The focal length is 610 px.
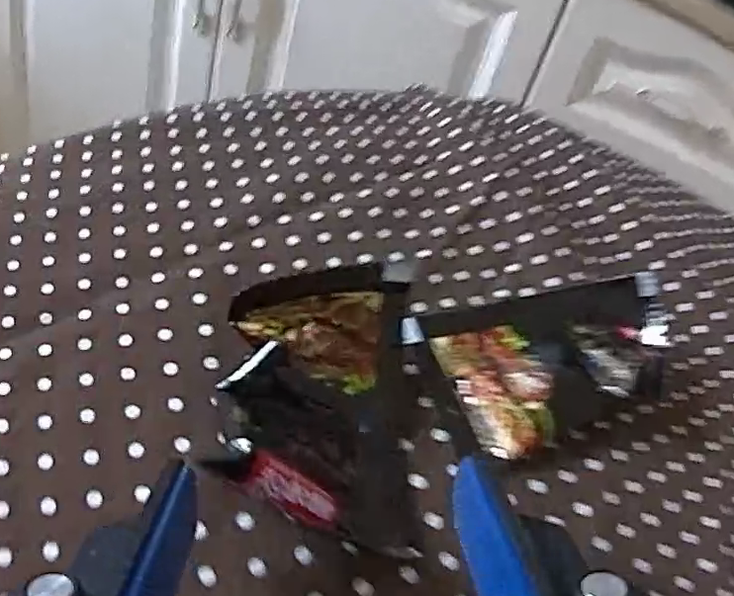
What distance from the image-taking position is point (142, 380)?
0.155 meters

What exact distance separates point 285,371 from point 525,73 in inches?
26.30

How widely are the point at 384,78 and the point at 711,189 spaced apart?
47.9 cm

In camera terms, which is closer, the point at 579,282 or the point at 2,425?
the point at 2,425

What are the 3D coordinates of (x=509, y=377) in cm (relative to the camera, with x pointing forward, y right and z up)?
(18.4, 4.4, -2.4)

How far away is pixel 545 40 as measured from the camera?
673 mm

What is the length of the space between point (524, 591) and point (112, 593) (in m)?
0.056

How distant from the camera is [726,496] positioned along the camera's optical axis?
0.174 m

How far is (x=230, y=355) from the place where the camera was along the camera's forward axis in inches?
6.66

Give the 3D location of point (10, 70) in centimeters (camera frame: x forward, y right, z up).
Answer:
(81.6, -57.0, 37.7)

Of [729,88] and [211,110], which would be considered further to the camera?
[729,88]

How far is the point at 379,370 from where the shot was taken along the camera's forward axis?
0.172 meters

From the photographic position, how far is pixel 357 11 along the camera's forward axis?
2.274 ft

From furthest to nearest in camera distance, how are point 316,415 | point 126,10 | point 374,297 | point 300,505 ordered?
point 126,10
point 374,297
point 316,415
point 300,505

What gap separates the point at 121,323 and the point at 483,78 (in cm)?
66.3

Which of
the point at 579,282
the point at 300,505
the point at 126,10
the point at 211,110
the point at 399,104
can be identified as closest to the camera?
the point at 300,505

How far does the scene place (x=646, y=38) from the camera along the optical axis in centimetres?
63.9

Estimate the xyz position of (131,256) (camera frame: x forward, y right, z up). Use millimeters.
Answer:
(186, -76, 14)

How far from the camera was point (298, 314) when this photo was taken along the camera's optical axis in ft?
0.527

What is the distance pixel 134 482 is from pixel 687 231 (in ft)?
0.941

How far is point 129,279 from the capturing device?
179mm

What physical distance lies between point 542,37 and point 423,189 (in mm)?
535

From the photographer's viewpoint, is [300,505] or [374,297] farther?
[374,297]
